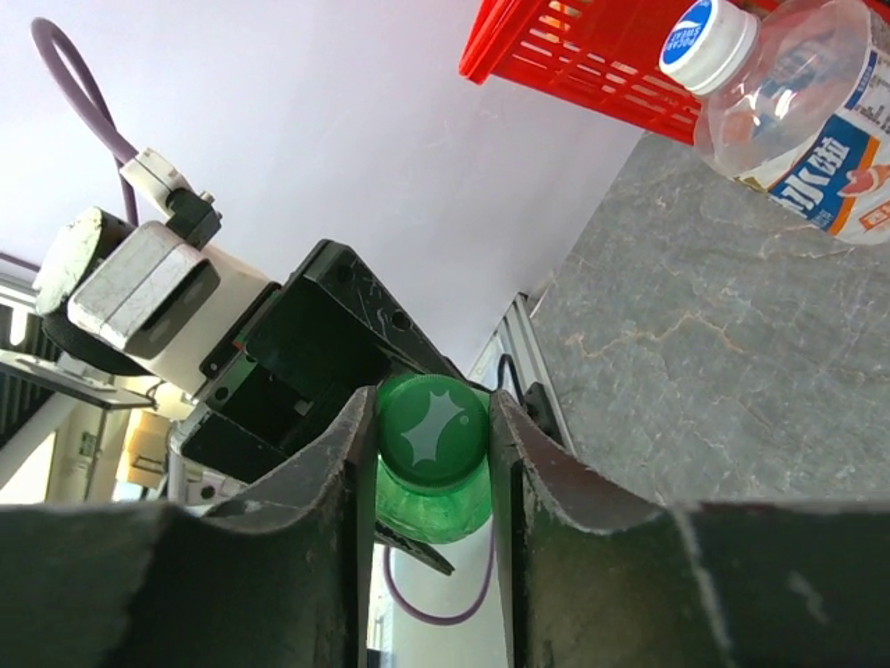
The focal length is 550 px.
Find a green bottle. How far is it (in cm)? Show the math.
Location: (434, 490)
Edges: (380, 459), (486, 459)
Span in the image = 486 − 380 = 106 px
Actual span ≈ 2.7 cm
Distance = focal length × actual span / span in the image = 550 × 2.7 / 106 = 14.0 cm
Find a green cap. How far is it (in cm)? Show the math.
Location: (434, 418)
Edges: (432, 374), (435, 488)
Span in the image = √((435 − 432)² + (488 − 374)²) = 114 px
Actual span ≈ 2.9 cm
Distance = focal length × actual span / span in the image = 550 × 2.9 / 114 = 14.0 cm
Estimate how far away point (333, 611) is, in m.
0.084
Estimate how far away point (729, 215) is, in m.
0.448
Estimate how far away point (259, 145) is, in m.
0.711
